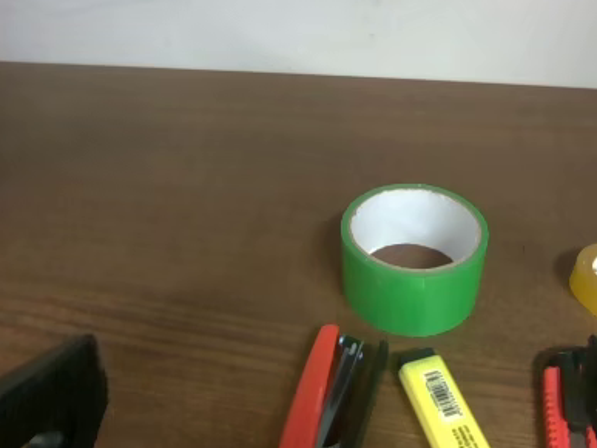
How far forward, along the gripper's axis, is the green-edged tape roll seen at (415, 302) from the tips of the jaws (centimeters)? Leave out the unit.
Answer:
15.3
What lateral correction lines the TCP up with the green-edged tape roll (centimeters)? Leave out the unit. Use signs: + is right.
Answer:
+3.7
How much should the claw move across and up or down to aim at the yellow pen (centimeters)? Leave out the unit. Count right and up as positive.
Answer:
+4.9, -13.3
